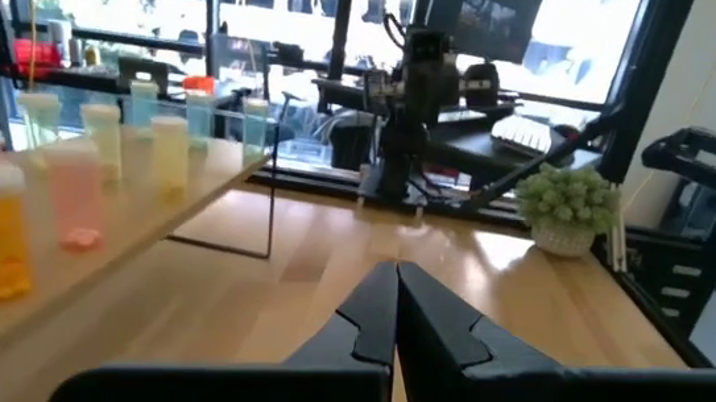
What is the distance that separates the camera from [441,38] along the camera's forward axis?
2.012 feet

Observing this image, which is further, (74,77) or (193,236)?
(74,77)

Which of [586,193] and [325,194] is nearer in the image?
[586,193]

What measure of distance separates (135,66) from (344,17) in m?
1.190

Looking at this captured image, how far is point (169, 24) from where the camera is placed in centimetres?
329.4

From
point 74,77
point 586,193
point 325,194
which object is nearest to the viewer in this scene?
point 586,193

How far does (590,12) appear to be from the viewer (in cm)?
303.3

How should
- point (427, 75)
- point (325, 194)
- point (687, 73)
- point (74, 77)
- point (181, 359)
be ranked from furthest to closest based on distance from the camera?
1. point (687, 73)
2. point (74, 77)
3. point (325, 194)
4. point (427, 75)
5. point (181, 359)

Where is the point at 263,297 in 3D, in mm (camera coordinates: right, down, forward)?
(-107, 109, 478)

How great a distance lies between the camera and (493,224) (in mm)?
811

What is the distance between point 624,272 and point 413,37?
505mm

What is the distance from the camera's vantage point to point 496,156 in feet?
3.351

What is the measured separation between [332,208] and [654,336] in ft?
1.674

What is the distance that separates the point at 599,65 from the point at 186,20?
313.1 centimetres

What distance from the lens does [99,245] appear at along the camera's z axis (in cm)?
25.8

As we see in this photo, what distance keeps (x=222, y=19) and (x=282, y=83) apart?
2.145ft

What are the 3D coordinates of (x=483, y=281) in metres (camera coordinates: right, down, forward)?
(0.174, 0.112, 0.594)

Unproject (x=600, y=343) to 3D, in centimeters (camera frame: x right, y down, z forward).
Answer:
(28.2, 16.6, 49.0)

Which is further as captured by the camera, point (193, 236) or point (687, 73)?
point (687, 73)

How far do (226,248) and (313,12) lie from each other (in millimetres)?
3081

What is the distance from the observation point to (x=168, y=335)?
39.8 cm

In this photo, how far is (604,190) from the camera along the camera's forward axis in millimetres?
660

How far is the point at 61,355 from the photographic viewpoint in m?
0.358
